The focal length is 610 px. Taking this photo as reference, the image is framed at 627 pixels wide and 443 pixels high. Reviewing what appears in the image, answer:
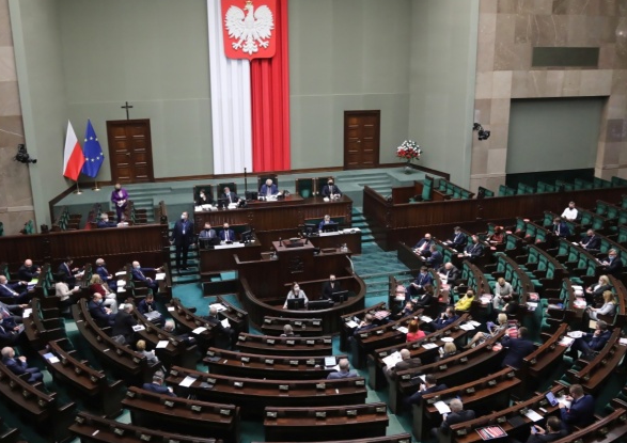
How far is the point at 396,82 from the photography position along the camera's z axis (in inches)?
760

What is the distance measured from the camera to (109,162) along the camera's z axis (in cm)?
1759

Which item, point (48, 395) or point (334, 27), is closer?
point (48, 395)

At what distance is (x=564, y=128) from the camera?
60.1 feet

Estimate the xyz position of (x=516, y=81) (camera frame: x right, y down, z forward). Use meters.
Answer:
(5.70, -3.93, 17.03)

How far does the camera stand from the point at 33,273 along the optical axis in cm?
1196

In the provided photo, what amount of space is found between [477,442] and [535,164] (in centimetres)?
1349

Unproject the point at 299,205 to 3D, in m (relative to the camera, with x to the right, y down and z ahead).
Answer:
(-0.33, -0.38, 14.44)

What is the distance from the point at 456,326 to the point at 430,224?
18.7 ft

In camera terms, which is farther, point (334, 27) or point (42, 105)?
point (334, 27)

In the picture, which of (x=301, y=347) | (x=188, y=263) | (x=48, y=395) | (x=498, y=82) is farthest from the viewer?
(x=498, y=82)

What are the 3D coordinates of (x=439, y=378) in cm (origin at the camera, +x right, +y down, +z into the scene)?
(162, 201, 789)

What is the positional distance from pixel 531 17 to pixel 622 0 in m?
2.98

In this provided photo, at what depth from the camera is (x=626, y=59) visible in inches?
696

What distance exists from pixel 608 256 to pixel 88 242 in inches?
415

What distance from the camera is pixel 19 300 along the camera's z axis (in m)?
10.7

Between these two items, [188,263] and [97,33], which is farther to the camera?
[97,33]

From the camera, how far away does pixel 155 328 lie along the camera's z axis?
30.6 feet

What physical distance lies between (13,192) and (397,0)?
1221cm

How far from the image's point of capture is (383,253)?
1455 centimetres

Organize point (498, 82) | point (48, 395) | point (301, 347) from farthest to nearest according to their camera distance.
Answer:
point (498, 82)
point (301, 347)
point (48, 395)

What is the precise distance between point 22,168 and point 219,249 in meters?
5.52

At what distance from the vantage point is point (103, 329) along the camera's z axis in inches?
378
